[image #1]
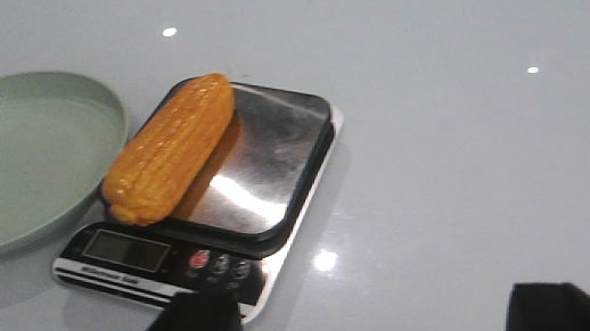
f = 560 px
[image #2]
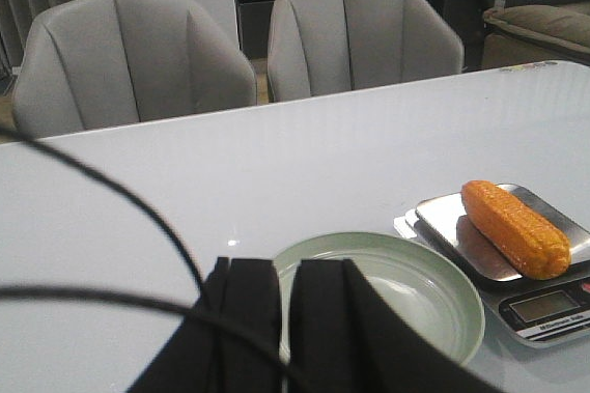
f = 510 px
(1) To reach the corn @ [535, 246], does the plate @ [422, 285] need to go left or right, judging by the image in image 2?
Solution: right
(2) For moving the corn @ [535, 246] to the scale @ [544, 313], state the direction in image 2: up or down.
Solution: down
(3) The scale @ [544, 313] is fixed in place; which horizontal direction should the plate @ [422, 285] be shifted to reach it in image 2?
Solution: right
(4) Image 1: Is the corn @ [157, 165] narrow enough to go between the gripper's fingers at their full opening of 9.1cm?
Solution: Yes
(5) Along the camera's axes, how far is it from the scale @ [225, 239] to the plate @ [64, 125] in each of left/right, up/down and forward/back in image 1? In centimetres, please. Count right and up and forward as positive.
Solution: -16.2, +8.5, +10.9
